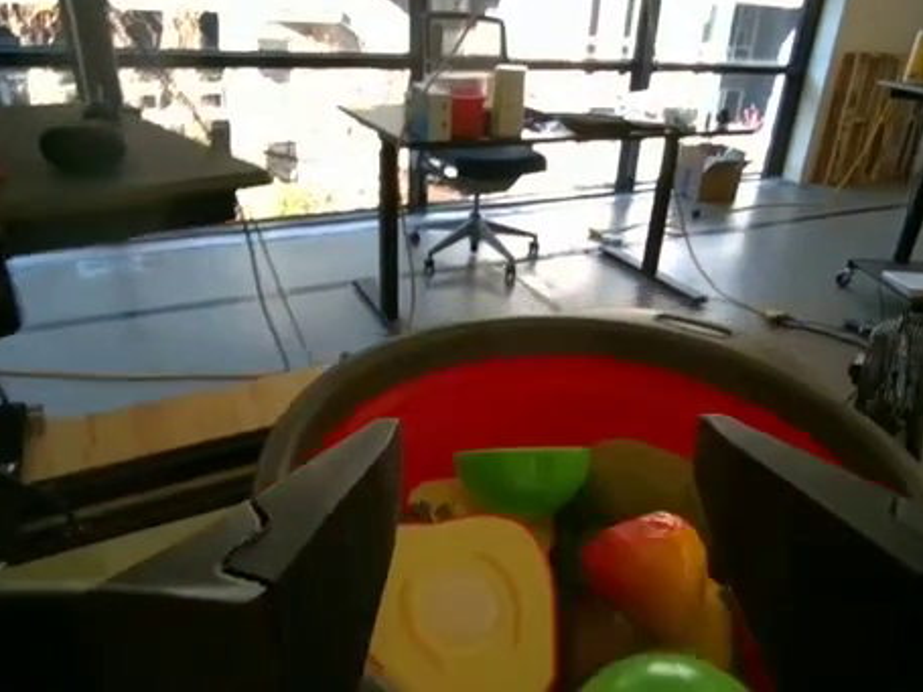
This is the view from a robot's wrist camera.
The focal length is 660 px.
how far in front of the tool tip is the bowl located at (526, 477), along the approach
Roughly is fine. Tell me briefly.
9 centimetres ahead.
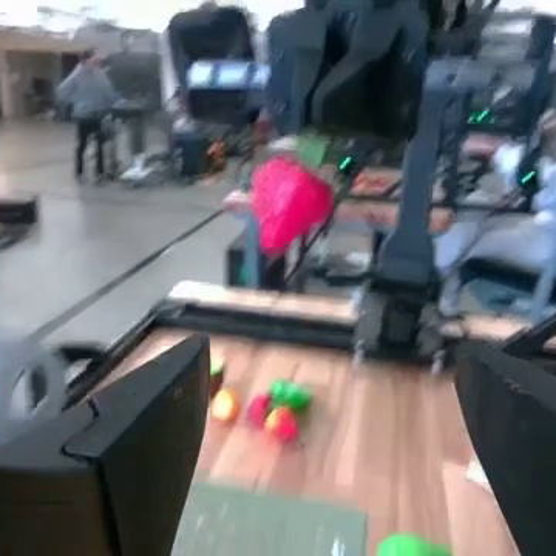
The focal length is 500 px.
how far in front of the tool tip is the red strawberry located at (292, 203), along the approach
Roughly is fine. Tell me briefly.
9 centimetres ahead.
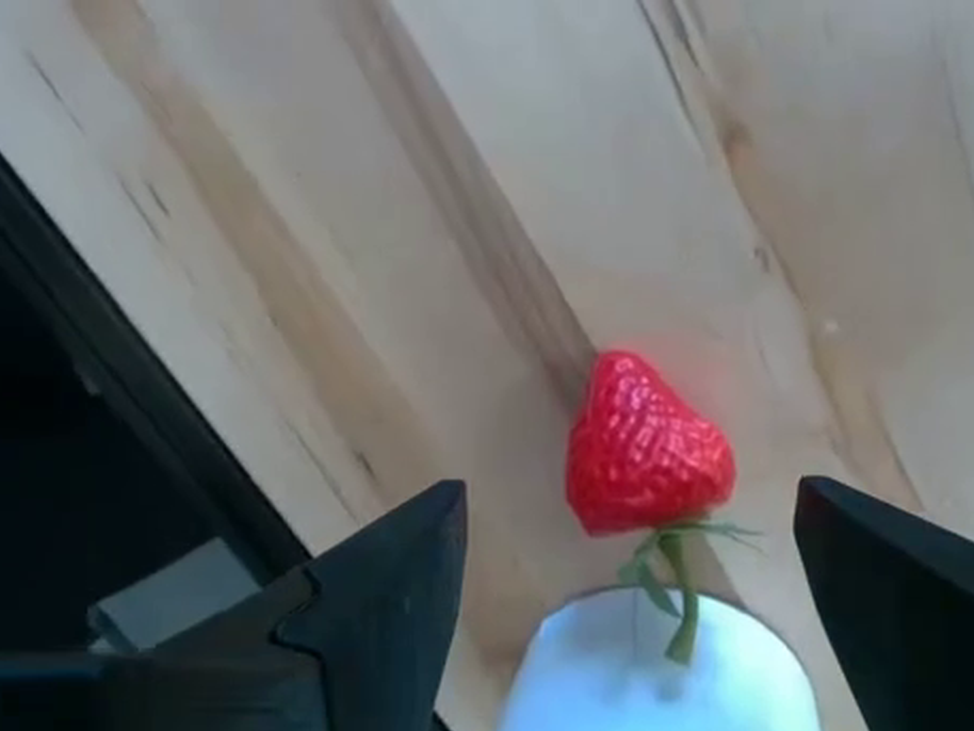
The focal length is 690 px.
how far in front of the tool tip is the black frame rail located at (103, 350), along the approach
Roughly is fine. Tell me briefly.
6 centimetres ahead.
